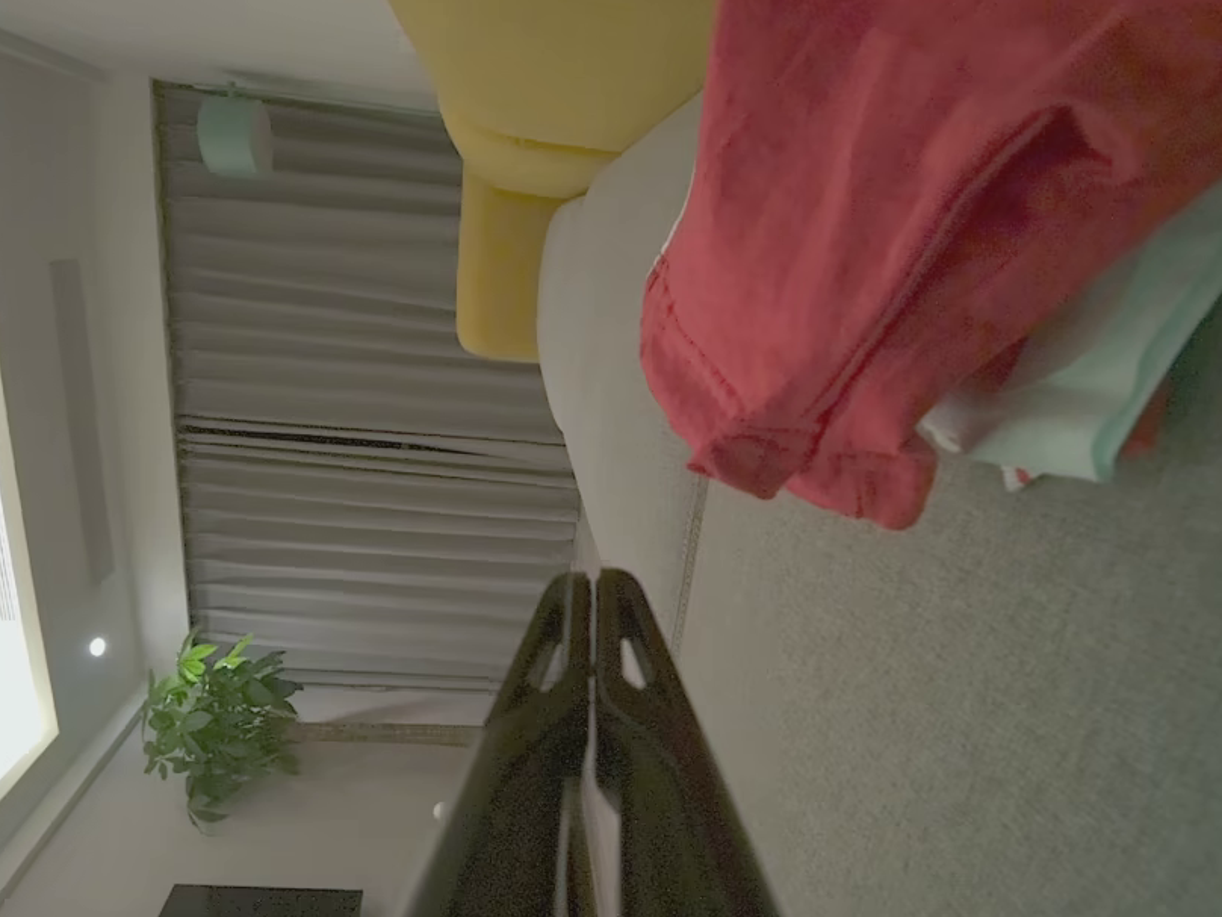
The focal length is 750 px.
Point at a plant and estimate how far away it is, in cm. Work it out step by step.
Location: (218, 714)
Edge pixels: (214, 820), (223, 655)
Size in the image = sqrt((223 - 214)**2 + (820 - 655)**2) = 165 px
True size ~ 71.8 cm
Distance from the camera = focal length * true size / size in the image = 750 * 71.8 / 165 = 326.4 cm
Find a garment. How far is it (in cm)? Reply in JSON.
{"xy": [991, 91], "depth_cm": 11.4}
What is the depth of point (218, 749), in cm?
319.8
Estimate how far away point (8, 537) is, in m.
2.83
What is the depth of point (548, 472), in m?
3.86
